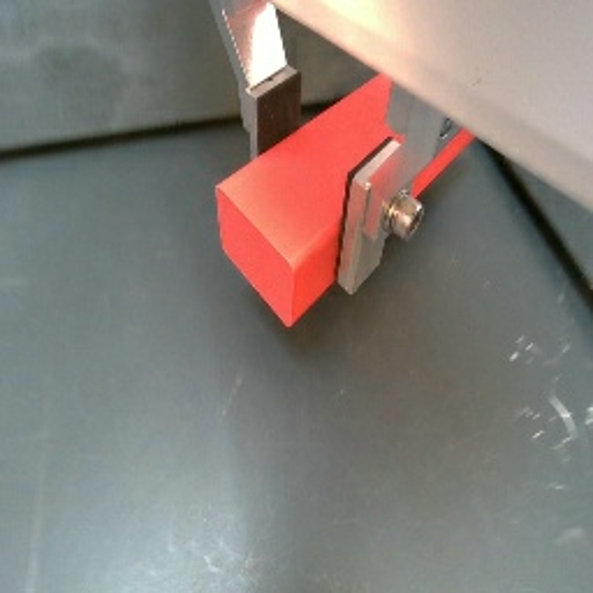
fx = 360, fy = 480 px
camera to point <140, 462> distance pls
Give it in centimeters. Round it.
14 cm.
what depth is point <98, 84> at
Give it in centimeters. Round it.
21 cm.
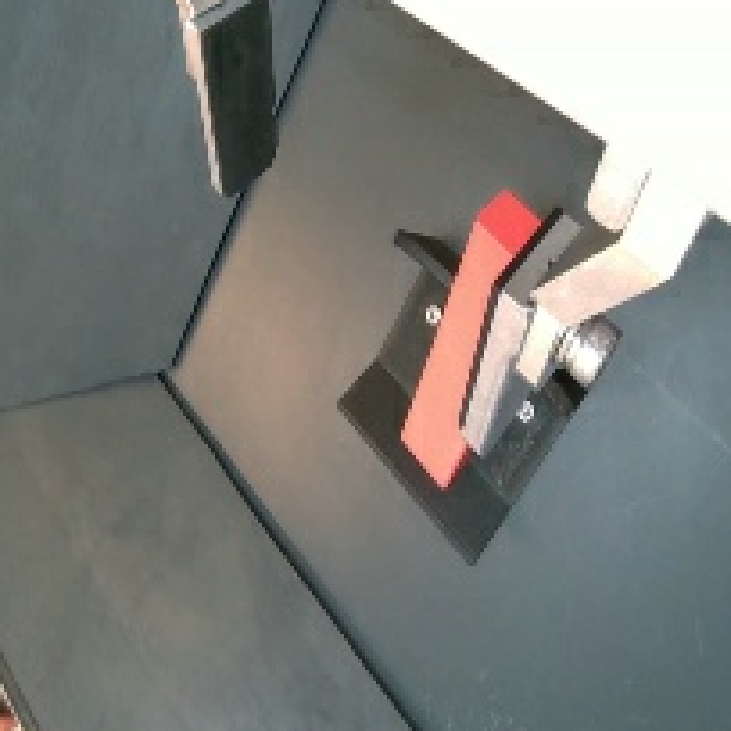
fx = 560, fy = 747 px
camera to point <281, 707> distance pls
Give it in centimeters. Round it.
41 cm.
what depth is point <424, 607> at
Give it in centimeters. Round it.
41 cm.
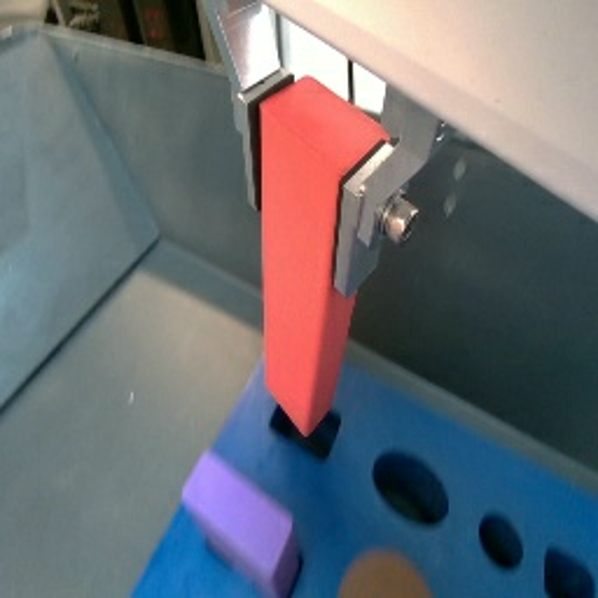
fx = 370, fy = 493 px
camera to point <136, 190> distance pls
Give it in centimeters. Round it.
42 cm.
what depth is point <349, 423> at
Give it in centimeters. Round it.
24 cm.
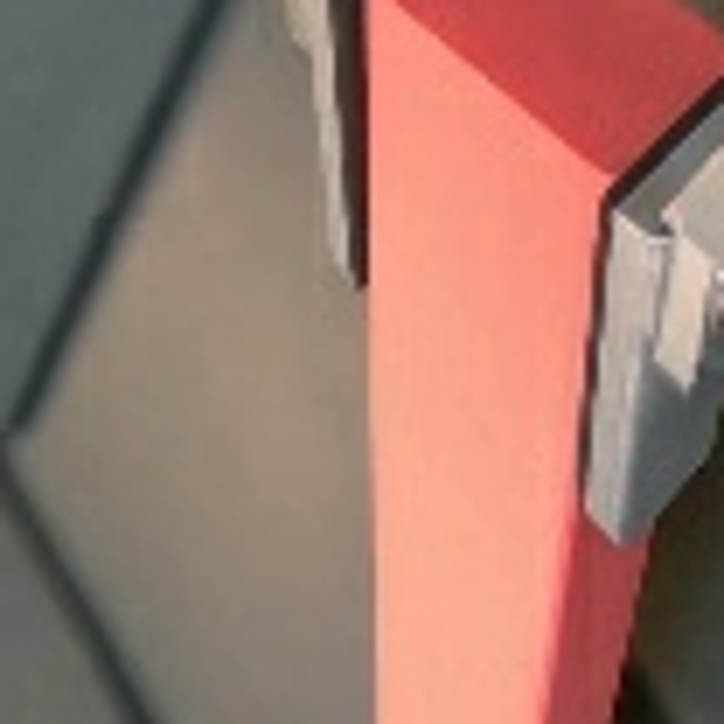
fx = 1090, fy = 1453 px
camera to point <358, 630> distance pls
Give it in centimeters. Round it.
33 cm.
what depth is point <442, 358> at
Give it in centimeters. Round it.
15 cm.
